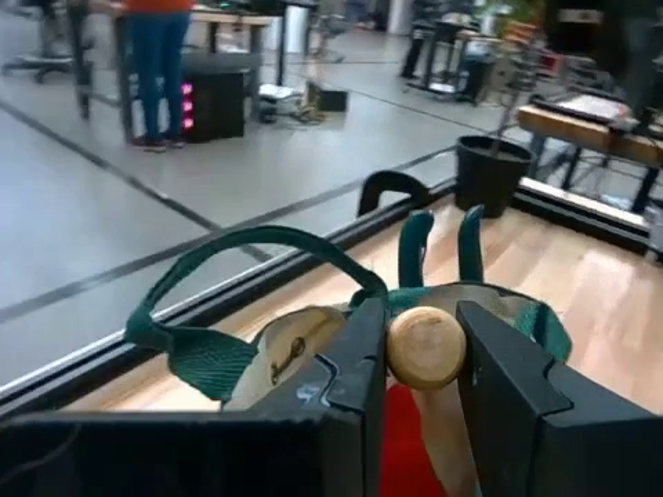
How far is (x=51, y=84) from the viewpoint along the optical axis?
4.29 metres

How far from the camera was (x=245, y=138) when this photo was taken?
3823 millimetres

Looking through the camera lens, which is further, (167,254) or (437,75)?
(437,75)

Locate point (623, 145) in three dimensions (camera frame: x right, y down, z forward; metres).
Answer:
(1.051, -0.372, 1.504)

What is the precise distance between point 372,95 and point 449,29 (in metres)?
1.22

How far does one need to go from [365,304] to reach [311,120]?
4.68 metres

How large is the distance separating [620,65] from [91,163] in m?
3.19

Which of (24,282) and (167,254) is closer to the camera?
(24,282)

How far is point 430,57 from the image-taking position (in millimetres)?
5555

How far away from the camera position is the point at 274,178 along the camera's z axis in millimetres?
3139

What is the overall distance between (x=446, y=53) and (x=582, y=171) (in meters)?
3.45

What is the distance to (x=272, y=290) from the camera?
0.45 meters

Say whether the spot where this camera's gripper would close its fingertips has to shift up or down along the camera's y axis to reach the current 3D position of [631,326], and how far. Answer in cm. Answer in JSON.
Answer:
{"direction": "down", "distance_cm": 6.6}

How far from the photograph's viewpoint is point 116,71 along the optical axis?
311.3 centimetres

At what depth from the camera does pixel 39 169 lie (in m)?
2.77

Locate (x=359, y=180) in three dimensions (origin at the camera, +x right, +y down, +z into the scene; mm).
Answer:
(219, -508, 3335)

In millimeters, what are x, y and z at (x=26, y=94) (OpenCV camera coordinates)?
(-2493, -1270, 3956)

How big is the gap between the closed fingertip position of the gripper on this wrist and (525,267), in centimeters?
49.6

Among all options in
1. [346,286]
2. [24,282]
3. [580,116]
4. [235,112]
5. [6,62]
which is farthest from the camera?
[6,62]

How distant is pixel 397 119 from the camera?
508.7cm

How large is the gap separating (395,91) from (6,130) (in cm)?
419.6

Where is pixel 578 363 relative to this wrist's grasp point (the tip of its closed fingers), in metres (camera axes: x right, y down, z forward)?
(0.210, 0.088, 0.288)

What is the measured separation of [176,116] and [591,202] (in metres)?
3.06

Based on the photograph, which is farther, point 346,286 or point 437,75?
point 437,75

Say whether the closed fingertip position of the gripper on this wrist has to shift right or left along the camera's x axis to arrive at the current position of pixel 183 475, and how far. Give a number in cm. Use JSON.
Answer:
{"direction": "left", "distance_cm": 3.4}

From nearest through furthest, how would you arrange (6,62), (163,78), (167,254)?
(167,254) < (163,78) < (6,62)

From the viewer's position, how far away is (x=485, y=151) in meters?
0.70
